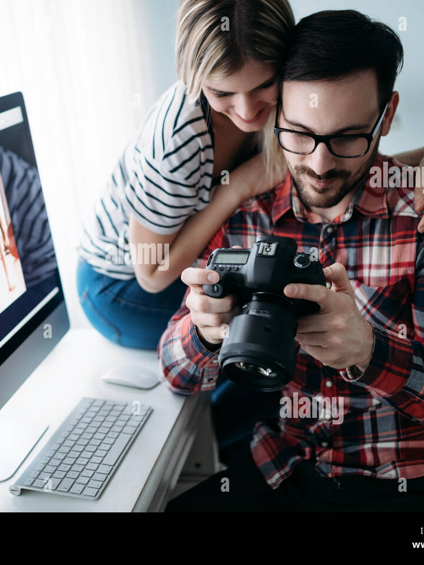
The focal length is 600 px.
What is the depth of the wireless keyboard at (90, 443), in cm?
98.2
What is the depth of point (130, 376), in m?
1.196
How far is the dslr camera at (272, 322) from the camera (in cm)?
79.8
